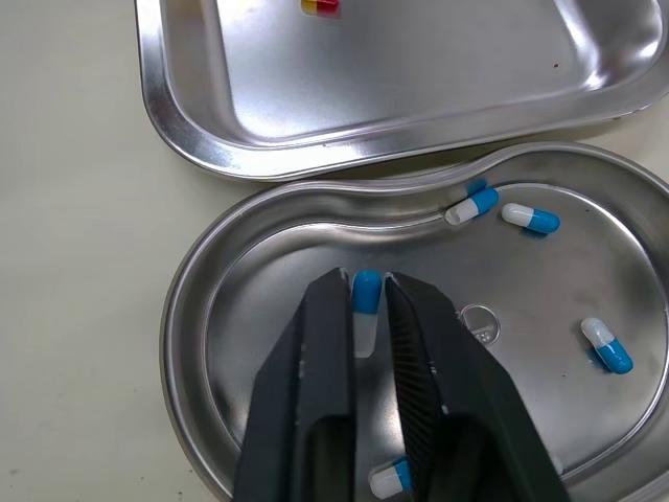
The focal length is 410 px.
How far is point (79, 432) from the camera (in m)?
0.139
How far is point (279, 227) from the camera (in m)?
0.147
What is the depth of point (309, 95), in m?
0.180
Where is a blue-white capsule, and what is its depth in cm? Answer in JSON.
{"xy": [537, 220], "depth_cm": 14.9}
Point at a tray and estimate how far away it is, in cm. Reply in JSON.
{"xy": [243, 279], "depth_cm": 14.4}
